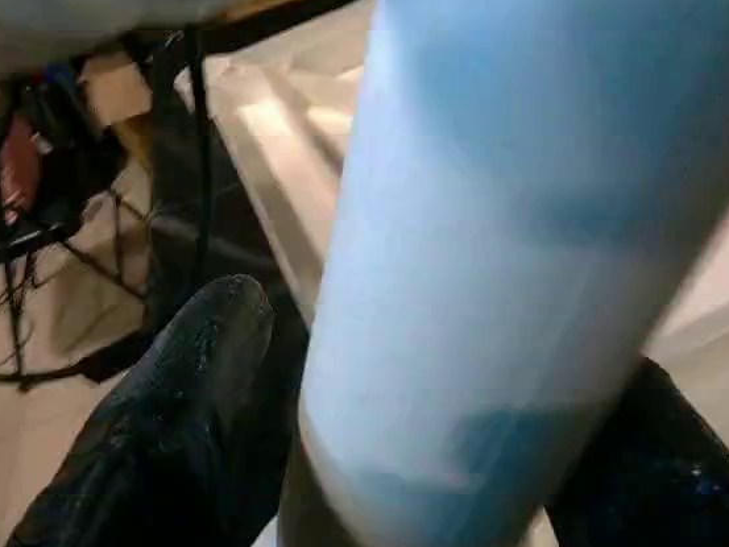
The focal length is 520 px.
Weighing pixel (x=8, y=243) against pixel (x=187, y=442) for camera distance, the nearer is pixel (x=187, y=442).
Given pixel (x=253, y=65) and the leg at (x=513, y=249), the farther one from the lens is pixel (x=253, y=65).
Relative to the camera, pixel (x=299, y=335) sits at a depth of 28.8 cm.
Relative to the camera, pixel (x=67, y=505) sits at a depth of 5.4 cm.
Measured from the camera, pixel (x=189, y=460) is 6.5 cm away.
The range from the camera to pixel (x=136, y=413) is 6.4 cm.
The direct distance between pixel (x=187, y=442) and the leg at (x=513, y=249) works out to 4.6 cm.
